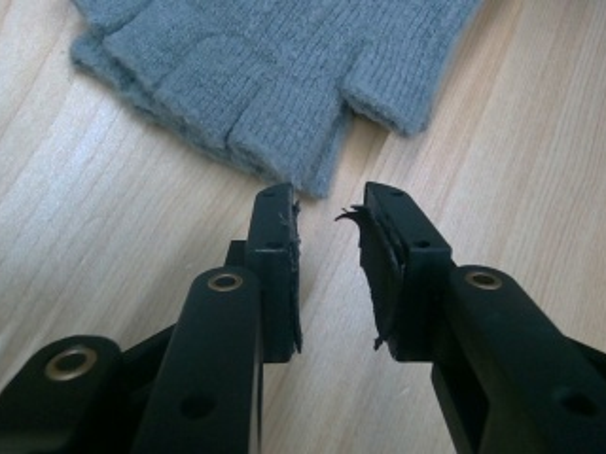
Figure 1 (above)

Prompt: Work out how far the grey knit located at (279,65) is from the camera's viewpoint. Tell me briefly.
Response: I'd estimate 6 in.

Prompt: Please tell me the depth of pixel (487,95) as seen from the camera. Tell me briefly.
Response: Looks like 6 in.

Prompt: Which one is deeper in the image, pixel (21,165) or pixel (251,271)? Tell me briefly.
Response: Pixel (21,165), it's more distant.

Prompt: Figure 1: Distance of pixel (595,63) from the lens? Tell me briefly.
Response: 7 in or so.

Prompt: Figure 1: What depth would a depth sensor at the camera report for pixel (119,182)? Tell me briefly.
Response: It's about 5 in away.

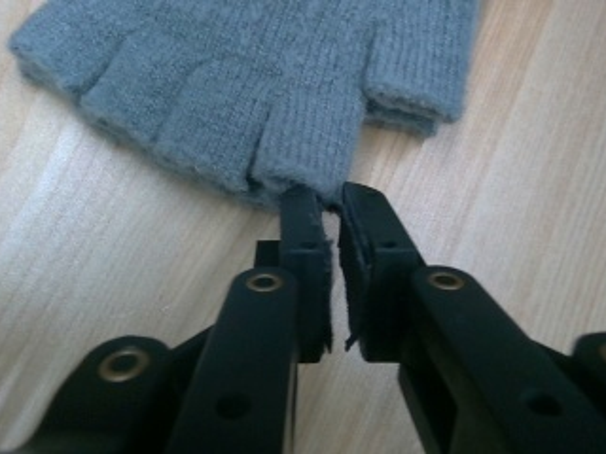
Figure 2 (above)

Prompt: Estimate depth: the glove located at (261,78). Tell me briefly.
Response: Depth: 5 in.

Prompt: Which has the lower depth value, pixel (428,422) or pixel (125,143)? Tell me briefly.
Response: Pixel (428,422).

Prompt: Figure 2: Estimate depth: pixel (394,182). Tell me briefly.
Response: It's roughly 5 in from the lens.

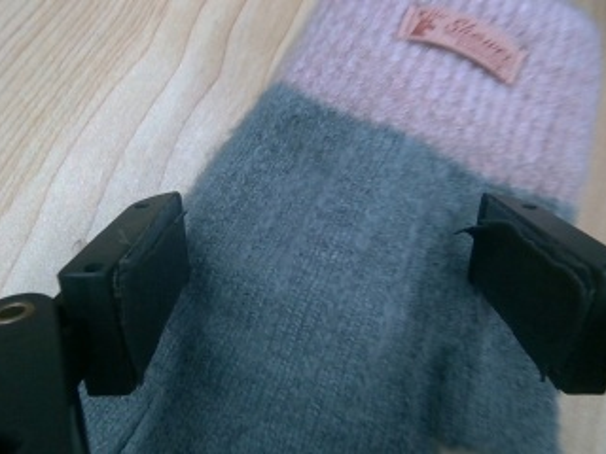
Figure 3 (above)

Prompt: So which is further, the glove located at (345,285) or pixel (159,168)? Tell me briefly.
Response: Pixel (159,168) is further away.

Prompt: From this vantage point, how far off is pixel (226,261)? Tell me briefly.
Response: The camera is 4 in from pixel (226,261).

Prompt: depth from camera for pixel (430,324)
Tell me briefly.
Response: Pixel (430,324) sits about 4 in away.

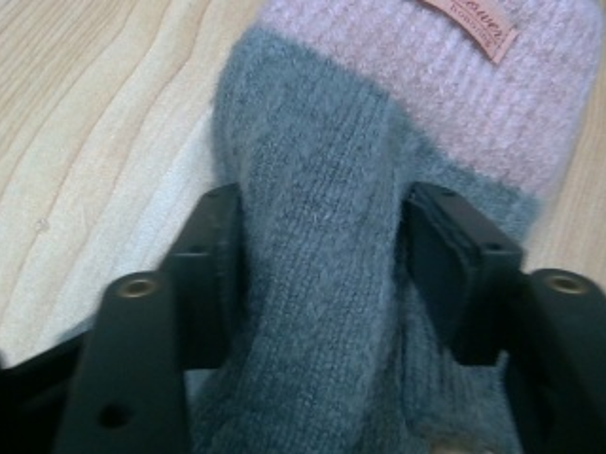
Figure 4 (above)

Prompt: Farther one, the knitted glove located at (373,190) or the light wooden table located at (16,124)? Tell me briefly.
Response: The light wooden table is further away.

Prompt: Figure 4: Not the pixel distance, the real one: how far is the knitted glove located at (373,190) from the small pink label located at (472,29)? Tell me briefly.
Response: About 2 in, straight-line.

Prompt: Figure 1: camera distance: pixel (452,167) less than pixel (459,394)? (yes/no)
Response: no

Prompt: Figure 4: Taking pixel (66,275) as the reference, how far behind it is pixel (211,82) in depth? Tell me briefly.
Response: Depth difference is 1 in.

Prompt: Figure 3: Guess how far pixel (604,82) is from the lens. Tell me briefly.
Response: 6 in from the camera.

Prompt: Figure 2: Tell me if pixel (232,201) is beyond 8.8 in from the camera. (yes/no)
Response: no

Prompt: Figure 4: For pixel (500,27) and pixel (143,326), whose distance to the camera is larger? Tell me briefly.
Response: Looks like pixel (500,27).

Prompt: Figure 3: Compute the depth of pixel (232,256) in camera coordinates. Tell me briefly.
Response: About 4 in.

